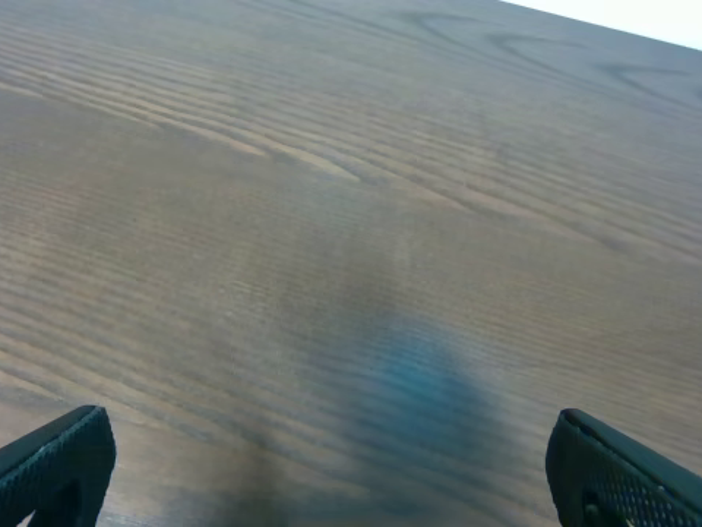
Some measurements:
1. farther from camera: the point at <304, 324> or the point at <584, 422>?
The point at <304, 324>.
